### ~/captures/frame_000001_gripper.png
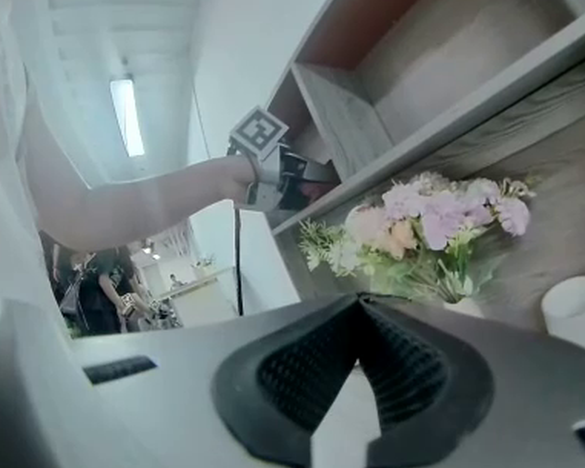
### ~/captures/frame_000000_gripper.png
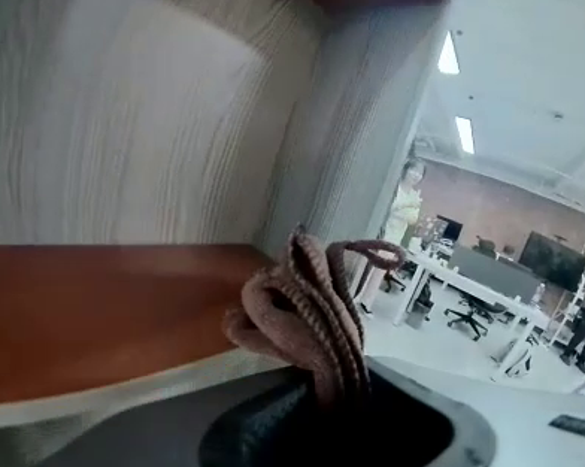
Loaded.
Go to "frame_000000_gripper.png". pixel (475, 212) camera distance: 137 inches
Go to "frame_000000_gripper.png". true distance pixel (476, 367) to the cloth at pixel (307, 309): 102 inches
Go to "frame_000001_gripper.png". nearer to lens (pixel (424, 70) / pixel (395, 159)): pixel (395, 159)
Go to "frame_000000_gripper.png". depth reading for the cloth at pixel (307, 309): 3 inches
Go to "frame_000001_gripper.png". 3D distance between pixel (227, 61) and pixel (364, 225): 42 inches
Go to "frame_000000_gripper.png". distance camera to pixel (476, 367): 60 inches
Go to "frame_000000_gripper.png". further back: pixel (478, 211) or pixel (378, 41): pixel (478, 211)
